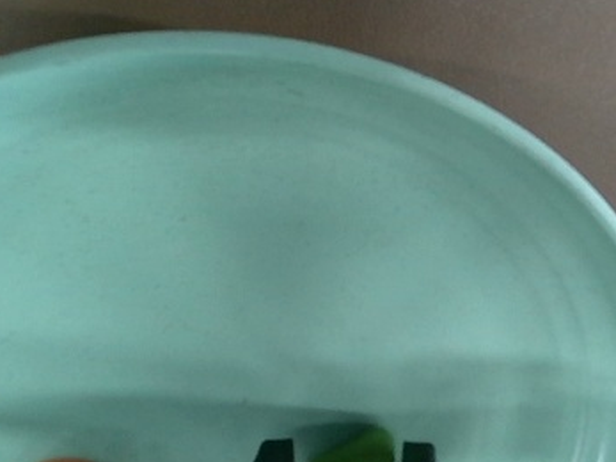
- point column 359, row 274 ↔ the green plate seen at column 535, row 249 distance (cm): 3.8
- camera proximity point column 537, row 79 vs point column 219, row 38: point column 219, row 38
